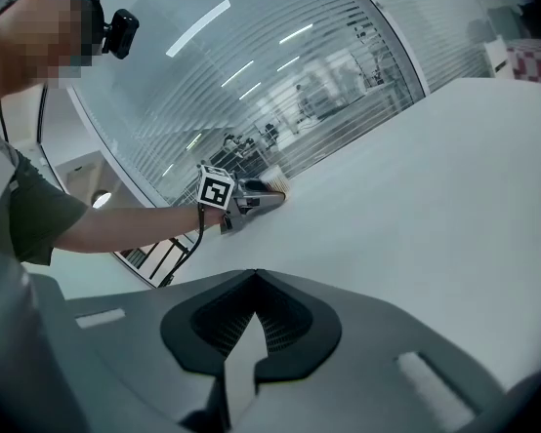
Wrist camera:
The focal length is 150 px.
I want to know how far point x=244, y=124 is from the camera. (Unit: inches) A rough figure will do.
15 in
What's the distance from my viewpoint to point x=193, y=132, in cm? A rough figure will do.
38 cm
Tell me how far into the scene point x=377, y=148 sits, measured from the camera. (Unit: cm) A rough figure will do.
28 cm
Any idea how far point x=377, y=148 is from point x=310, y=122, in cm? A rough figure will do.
19 cm
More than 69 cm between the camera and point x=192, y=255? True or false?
False
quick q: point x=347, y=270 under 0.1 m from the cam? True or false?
False
